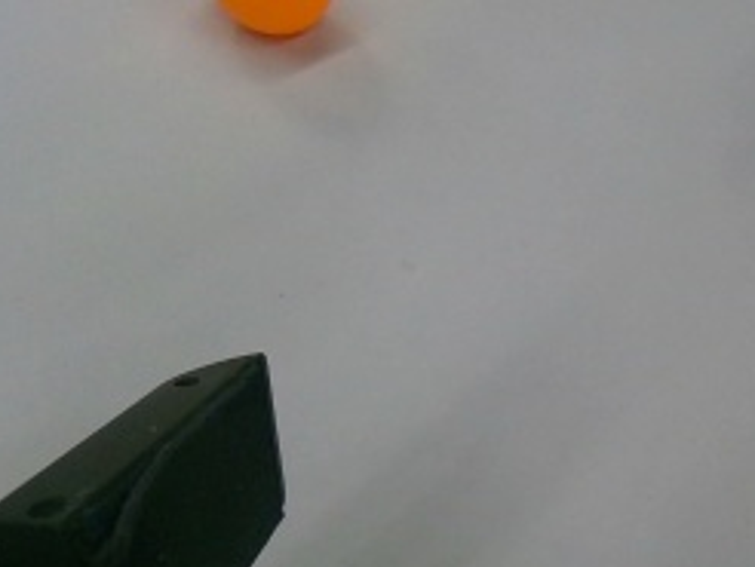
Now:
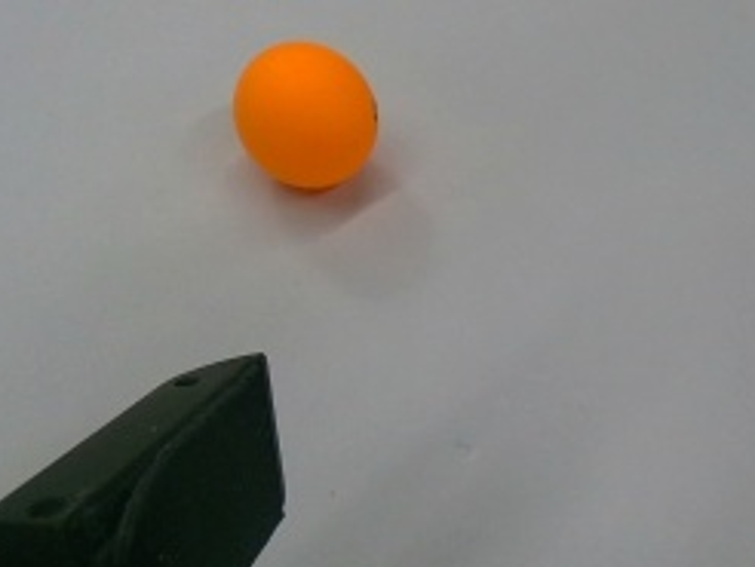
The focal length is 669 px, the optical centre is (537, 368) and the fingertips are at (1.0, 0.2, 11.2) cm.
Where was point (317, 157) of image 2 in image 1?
[279, 4]
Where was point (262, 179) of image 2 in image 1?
[223, 19]
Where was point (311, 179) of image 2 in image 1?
[273, 24]
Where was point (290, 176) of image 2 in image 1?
[252, 19]
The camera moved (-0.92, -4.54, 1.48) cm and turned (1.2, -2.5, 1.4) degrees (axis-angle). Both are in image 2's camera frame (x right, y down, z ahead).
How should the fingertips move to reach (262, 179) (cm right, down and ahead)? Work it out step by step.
In image 1: (223, 19)
Lens distortion: small
With the camera's turn undone = (223, 19) rotated by (-1.2, 2.5, -1.4) degrees = (253, 50)
Disparity in y = 50 − 179 = -129 px
Pixels from centre = 50 − 368 = -318 px
Depth = (focal length × move down − pixels from centre × move ahead) ÷ disparity = (669 × (-4.54) − (-318) × 1.48) ÷ (-129) = (-3037.26 − (-470.64)) ÷ (-129) = -2566.62 ÷ (-129) = 19.9 cm
Right of the camera = (x − centre x) × depth ÷ focal length = (262 − 537) × 19.9 ÷ 669 = -8.2 cm
Down from the camera = (y − centre y) × depth ÷ focal length = (179 − 368) × 19.9 ÷ 669 = -5.6 cm
From the fingertips = (right, down, depth) − fingertips = (-8.2, -5.6, 19.9) − (1.0, 0.2, 11.2) = (-9.2, -5.8, 8.7) cm
Between the fingers? no
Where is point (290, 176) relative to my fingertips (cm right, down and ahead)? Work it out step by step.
In image 1: (252, 19)
Lens distortion: small
With the camera's turn undone = (252, 19) rotated by (-1.2, 2.5, -1.4) degrees = (281, 49)
Disparity in y = 49 − 176 = -127 px
Pixels from centre = 49 − 368 = -319 px
Depth = (focal length × move down − pixels from centre × move ahead) ÷ disparity = (669 × (-4.54) − (-319) × 1.48) ÷ (-127) = (-3037.26 − (-472.12)) ÷ (-127) = -2565.14 ÷ (-127) = 20.2 cm
Right of the camera = (x − centre x) × depth ÷ focal length = (290 − 537) × 20.2 ÷ 669 = -7.5 cm
Down from the camera = (y − centre y) × depth ÷ focal length = (176 − 368) × 20.2 ÷ 669 = -5.8 cm
From the fingertips = (right, down, depth) − fingertips = (-7.5, -5.8, 20.2) − (1.0, 0.2, 11.2) = (-8.5, -6.0, 9.0) cm
Between the fingers? no
